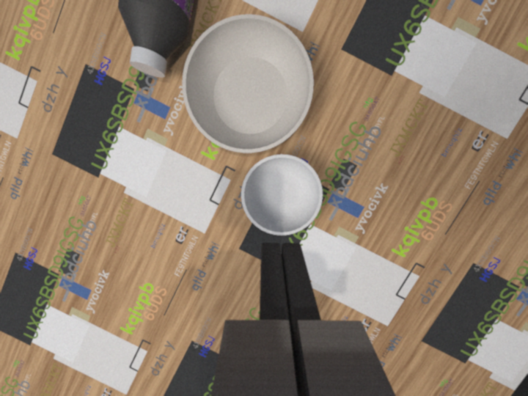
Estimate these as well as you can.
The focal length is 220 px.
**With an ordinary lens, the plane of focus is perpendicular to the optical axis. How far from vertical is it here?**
83°

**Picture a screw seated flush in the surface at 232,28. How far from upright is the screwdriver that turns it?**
72°

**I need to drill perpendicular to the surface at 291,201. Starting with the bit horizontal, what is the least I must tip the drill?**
90°

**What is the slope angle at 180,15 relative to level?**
72°

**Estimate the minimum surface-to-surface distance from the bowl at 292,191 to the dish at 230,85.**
0.7 cm

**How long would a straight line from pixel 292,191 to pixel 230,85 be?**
13.2 cm

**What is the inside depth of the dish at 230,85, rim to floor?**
2.8 cm

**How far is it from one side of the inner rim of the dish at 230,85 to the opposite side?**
11.8 cm

